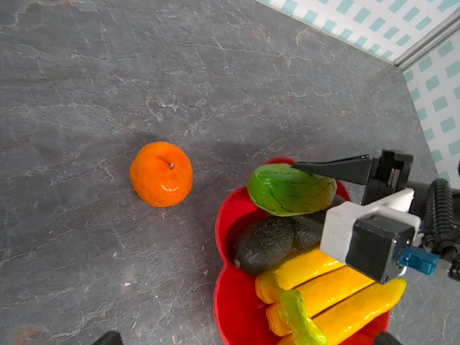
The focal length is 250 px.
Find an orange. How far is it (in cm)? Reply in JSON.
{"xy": [161, 173], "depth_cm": 23.5}
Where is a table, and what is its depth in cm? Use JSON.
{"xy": [38, 221], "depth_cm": 21.4}
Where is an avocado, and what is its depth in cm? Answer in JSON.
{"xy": [264, 245], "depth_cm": 25.6}
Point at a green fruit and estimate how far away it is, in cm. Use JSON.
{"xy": [289, 191], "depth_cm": 24.4}
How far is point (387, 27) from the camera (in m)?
0.616
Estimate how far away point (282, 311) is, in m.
0.204
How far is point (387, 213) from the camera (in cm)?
16.4
